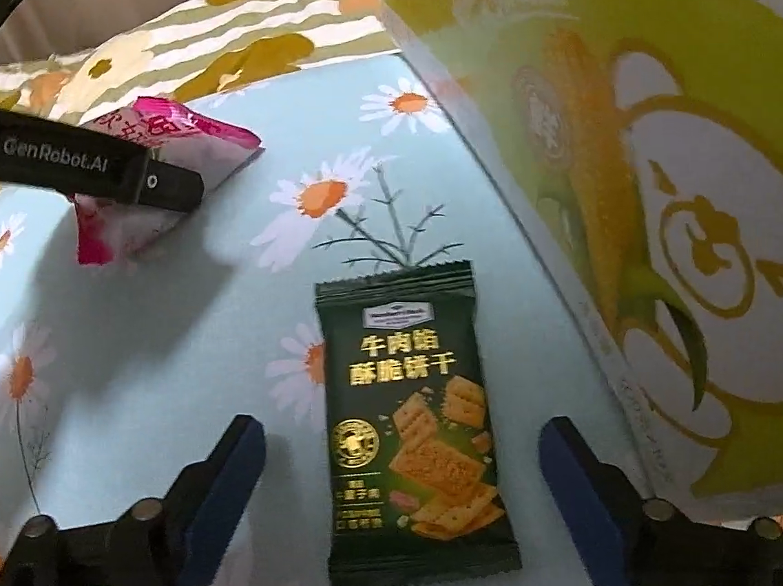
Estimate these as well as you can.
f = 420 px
Looking at the picture, what's the actual width of the dark green cracker packet? Answer: 4.9 cm.
From this vantage point, how far off is the dark green cracker packet? Answer: 10.9 cm.
